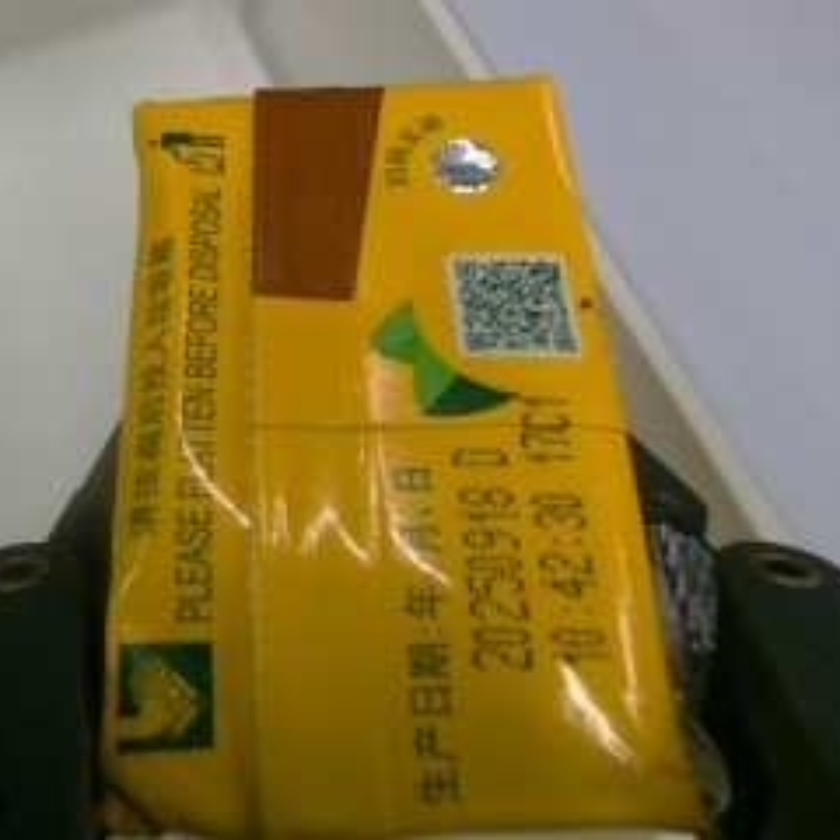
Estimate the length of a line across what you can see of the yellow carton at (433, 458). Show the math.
Real span: about 4.8 cm
Endpoints: (120, 466), (624, 454)
Span in the image = sqrt((624 - 120)^2 + (466 - 454)^2) = 504 px
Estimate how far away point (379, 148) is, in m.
0.084
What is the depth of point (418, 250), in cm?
7.9
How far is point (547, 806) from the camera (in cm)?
6.0
